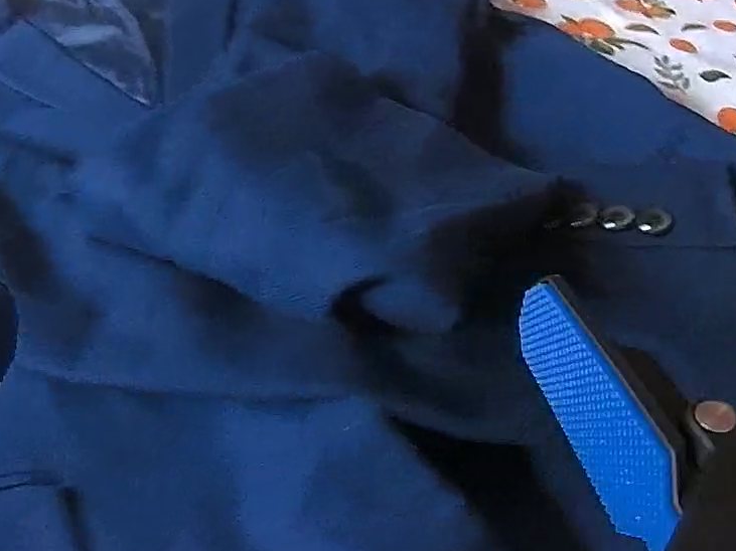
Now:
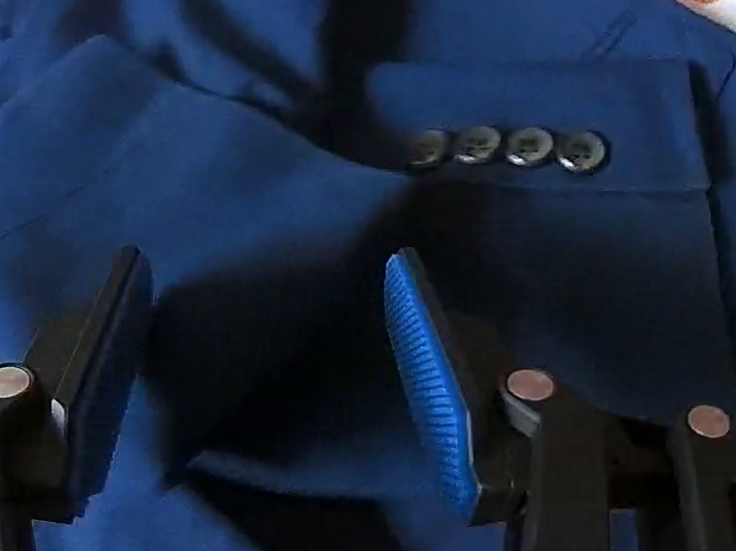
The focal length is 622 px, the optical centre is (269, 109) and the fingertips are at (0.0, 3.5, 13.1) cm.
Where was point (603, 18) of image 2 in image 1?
[661, 136]
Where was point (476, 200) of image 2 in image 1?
[583, 250]
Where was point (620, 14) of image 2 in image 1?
[674, 133]
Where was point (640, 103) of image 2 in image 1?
[694, 189]
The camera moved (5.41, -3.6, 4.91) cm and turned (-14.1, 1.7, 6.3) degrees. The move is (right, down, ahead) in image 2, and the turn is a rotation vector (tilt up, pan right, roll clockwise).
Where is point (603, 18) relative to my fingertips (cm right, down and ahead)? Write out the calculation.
In image 1: (661, 136)
Lens distortion: too large to triangulate
Depth ≈ 20.1 cm
Right of the camera ≈ 12.1 cm
Down from the camera ≈ -3.3 cm
From the fingertips = (right, down, depth) − fingertips = (12.1, -3.3, 20.1) − (0.0, 3.5, 13.1) = (12.1, -6.8, 7.0) cm
Between the fingers? no
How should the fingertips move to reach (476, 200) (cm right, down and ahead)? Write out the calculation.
In image 1: (583, 250)
Lens distortion: too large to triangulate
Depth ≈ 16.0 cm
Right of the camera ≈ 5.6 cm
Down from the camera ≈ 2.5 cm
From the fingertips = (right, down, depth) − fingertips = (5.6, 2.5, 16.0) − (0.0, 3.5, 13.1) = (5.6, -1.0, 2.9) cm
Between the fingers? no
